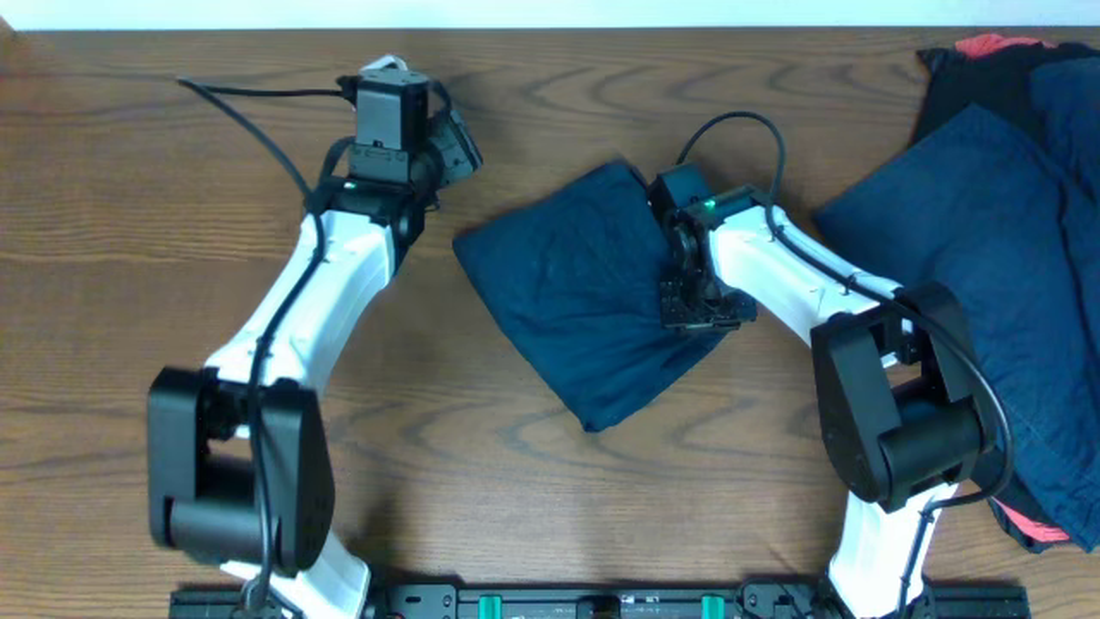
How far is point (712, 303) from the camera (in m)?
0.803
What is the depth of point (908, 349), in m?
0.540
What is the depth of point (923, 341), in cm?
53.5
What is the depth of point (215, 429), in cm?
49.0
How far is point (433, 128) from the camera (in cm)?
75.4
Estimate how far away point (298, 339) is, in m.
0.490
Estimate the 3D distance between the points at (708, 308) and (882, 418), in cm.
32.7
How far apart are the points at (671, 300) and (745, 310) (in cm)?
7.9
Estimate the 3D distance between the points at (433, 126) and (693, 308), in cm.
32.4
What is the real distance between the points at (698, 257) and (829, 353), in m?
0.219
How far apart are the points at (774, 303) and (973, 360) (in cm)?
15.0
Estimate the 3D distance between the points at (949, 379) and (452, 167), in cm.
47.9
